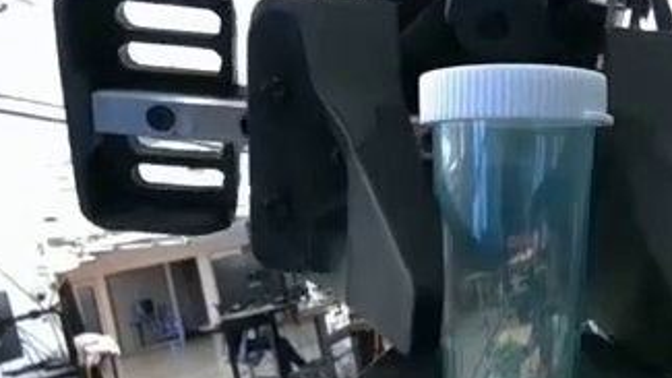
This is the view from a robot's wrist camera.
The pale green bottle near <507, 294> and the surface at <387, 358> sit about 0.8 inches from each other.
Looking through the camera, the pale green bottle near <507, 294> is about 3.4 inches away.
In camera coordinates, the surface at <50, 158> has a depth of 188.4 inches.
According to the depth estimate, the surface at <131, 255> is 229.5 inches from the camera.
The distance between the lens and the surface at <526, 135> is 3.3 inches.
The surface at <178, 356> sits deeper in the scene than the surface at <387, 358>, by 236.8 inches.
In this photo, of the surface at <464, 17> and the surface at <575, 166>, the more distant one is the surface at <464, 17>.
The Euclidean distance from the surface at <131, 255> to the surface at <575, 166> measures 236.6 inches.
